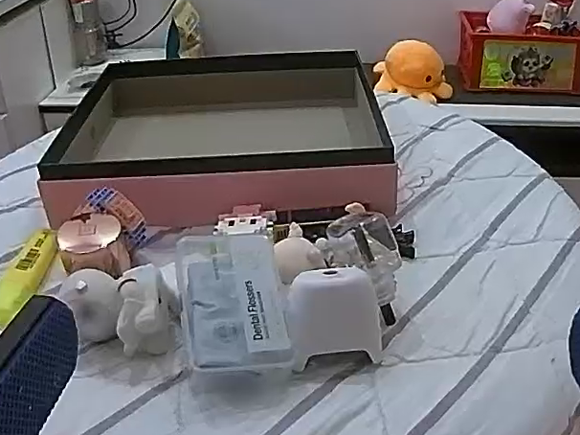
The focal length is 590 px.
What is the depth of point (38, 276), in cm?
37.5
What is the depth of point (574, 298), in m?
0.354
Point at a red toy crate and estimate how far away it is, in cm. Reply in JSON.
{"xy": [522, 54], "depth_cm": 142.2}
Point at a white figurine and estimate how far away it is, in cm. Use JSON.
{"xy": [148, 309], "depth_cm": 30.9}
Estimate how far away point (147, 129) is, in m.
0.597
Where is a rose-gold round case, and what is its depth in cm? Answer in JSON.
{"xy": [94, 233], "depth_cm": 35.5}
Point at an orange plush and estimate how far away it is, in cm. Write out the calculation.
Location: (412, 70)
Endpoints: (376, 64), (445, 76)
Size in pixels = √((445 - 376)² + (76 - 64)²) = 70 px
True size ≈ 17.0 cm
Distance from the camera = focal length × true size / size in pixels = 590 × 17.0 / 70 = 143.3 cm
